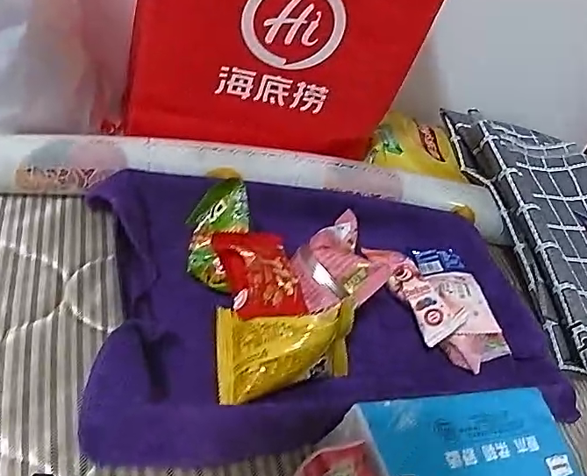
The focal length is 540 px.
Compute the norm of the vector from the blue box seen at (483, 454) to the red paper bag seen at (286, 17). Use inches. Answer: 13.4 in
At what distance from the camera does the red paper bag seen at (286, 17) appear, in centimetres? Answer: 40.7 cm
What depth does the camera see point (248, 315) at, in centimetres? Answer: 31.3 cm
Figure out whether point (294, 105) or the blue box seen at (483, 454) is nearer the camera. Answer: the blue box seen at (483, 454)
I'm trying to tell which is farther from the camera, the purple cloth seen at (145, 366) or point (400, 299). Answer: point (400, 299)
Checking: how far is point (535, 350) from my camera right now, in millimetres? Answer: 403 mm
